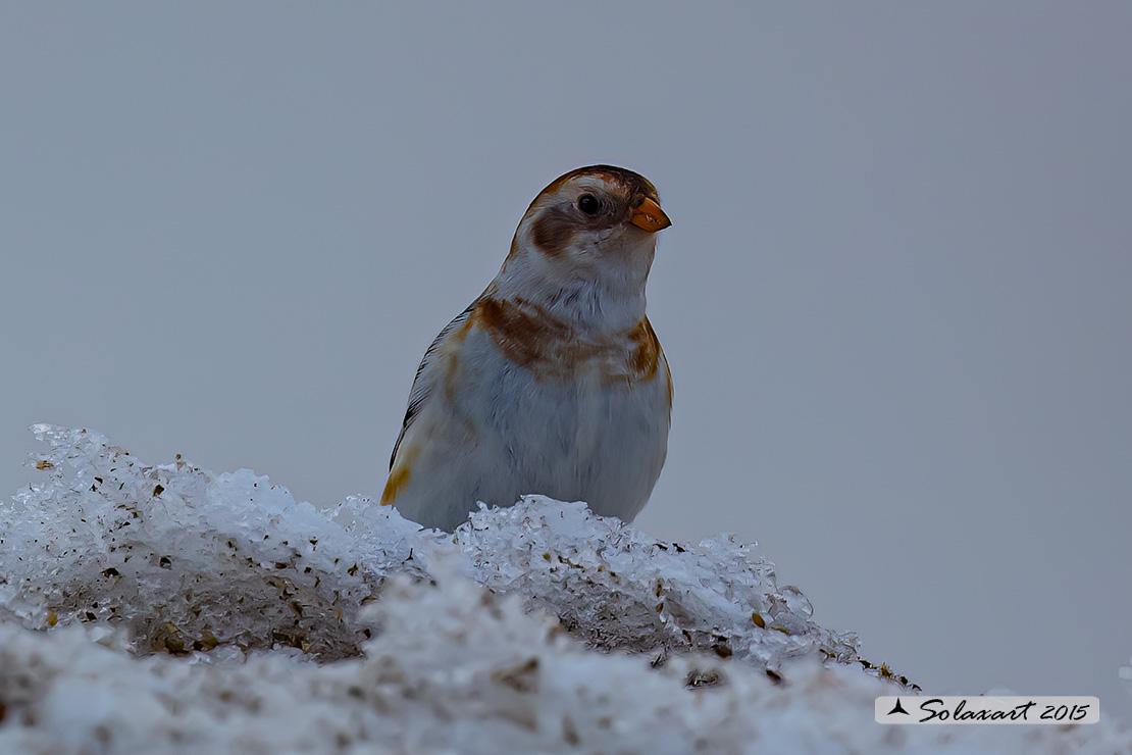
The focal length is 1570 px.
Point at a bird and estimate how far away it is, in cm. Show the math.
Position in the image: (547, 369)
Edges: (452, 529), (641, 175)
Span in pixels = √((641 - 452)² + (529 - 175)²) = 401 px
Real span ≈ 10.5 cm
Depth = focal length · real span / span in pixels = 1570 · 10.5 / 401 = 41.1 cm
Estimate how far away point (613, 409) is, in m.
0.41
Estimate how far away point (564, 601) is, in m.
0.32
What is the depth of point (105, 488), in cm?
31.6
